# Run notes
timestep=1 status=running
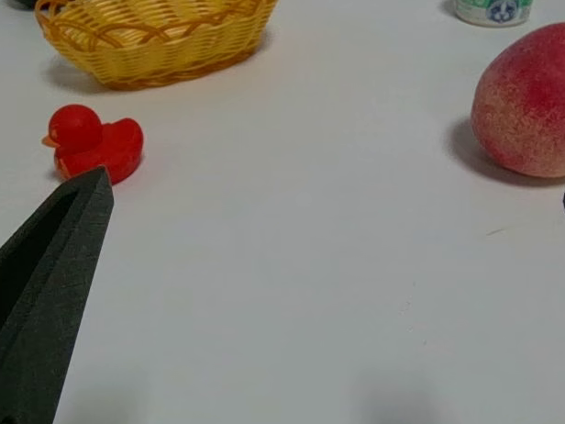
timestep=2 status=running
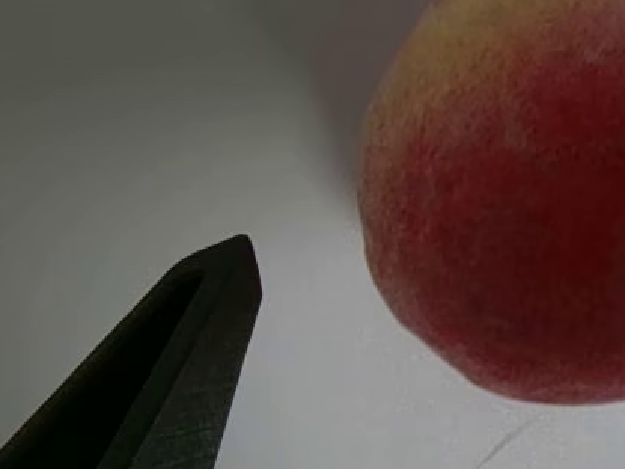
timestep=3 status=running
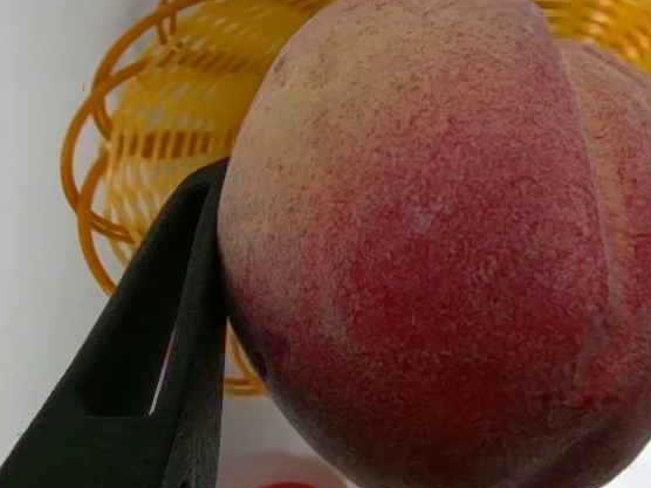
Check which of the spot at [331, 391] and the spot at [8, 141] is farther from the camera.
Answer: spot at [8, 141]
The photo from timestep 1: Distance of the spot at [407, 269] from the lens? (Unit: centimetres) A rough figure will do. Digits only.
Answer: 27
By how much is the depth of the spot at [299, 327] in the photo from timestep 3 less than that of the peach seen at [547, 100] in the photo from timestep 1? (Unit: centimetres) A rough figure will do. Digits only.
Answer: 19
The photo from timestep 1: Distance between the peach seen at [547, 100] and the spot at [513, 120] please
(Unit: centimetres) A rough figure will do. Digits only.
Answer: 2
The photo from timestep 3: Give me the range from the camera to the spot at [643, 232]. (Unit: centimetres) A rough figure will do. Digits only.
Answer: 8
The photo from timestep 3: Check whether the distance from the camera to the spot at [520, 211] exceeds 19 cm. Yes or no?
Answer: No
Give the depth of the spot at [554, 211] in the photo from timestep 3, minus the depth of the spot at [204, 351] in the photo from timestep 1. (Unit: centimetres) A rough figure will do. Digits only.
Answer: -16
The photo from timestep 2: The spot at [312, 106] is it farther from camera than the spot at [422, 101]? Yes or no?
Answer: Yes
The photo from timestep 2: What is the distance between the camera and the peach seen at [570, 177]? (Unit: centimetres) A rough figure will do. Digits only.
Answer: 13
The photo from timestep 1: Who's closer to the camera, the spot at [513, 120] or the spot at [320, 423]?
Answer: spot at [320, 423]
